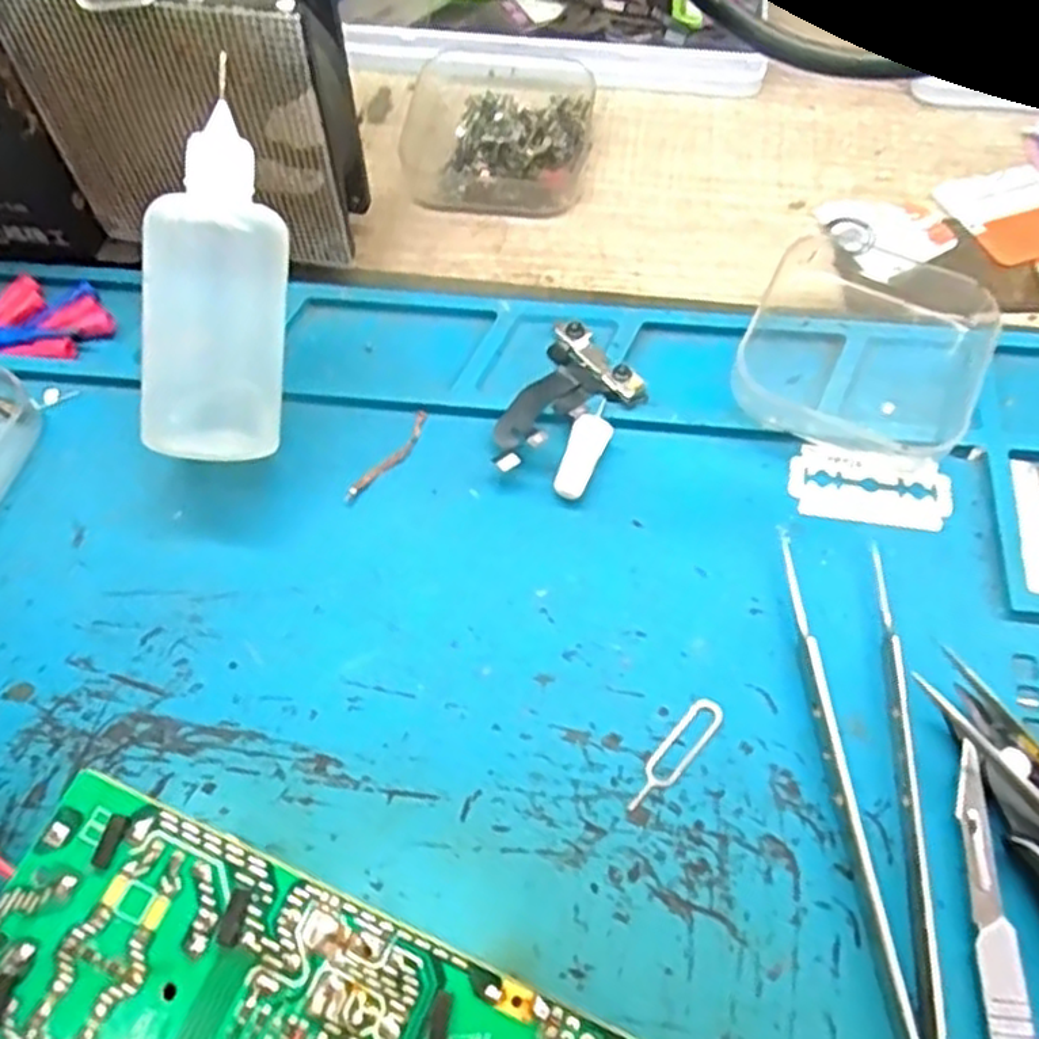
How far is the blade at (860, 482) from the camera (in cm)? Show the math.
Edge pixels: (788, 476), (953, 499)
Real size: about 4.6 cm
Size in pixels = sqrt((953 - 788)^2 + (499 - 476)^2) = 167 px
Focal length: about 880 px
Depth = focal length * real size / size in pixels = 880 * 4.6 / 167 = 24.2 cm
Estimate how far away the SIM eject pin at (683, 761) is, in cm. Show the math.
Edge pixels: (717, 702), (628, 812)
Real size: about 3.4 cm
Size in pixels = sqrt((717 - 628)^2 + (812 - 702)^2) = 141 px
Depth = focal length * real size / size in pixels = 880 * 3.4 / 141 = 21.2 cm
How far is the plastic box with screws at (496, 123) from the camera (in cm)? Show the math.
Edge pixels: (401, 133), (592, 133)
Real size: about 6.5 cm
Size in pixels = 592 - 401 = 191 px
Depth = focal length * real size / size in pixels = 880 * 6.5 / 191 = 29.9 cm
